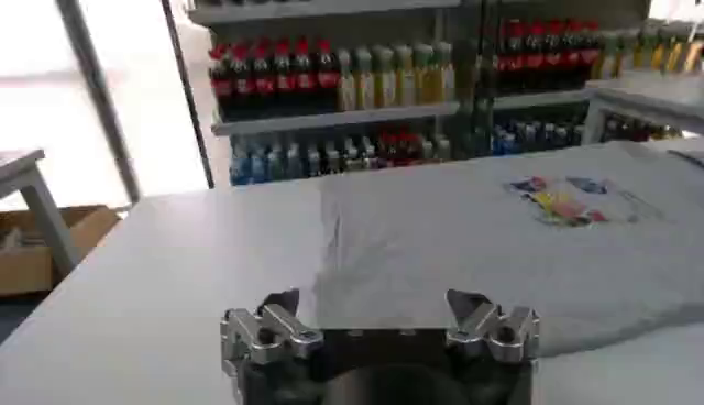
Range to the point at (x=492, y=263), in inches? 14.3 inches.
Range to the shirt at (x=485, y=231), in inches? 16.3 inches.
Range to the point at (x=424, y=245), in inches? 15.6 inches.
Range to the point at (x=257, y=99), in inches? 49.7 inches.
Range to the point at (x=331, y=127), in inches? 61.2 inches.
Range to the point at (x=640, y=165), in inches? 21.6 inches.
